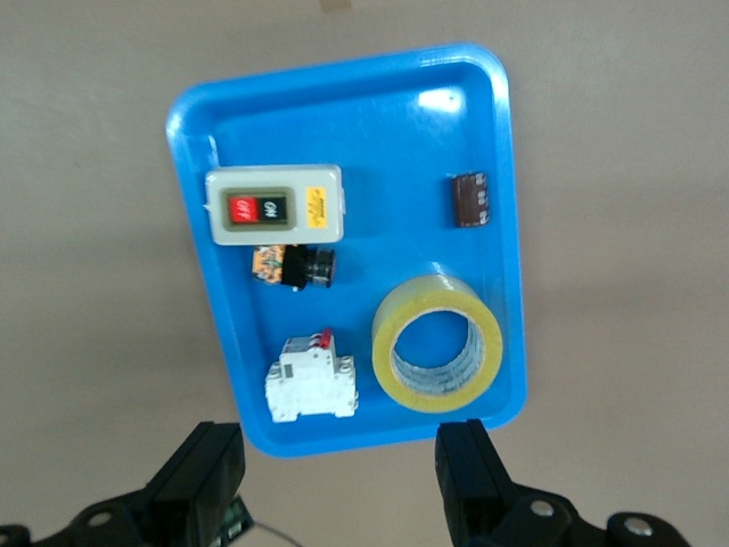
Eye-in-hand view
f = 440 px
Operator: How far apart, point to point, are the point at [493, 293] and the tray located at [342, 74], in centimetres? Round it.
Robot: It comes to 22 centimetres.
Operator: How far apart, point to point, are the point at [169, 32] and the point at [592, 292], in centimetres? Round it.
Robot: It comes to 43 centimetres.
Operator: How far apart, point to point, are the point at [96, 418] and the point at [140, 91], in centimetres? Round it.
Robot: It comes to 32 centimetres.
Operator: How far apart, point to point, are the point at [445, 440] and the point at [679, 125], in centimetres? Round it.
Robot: It comes to 38 centimetres.
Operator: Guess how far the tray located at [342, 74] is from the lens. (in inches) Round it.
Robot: Roughly 13 inches from the viewpoint.
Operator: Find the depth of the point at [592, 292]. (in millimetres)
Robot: It's roughly 410 millimetres from the lens.
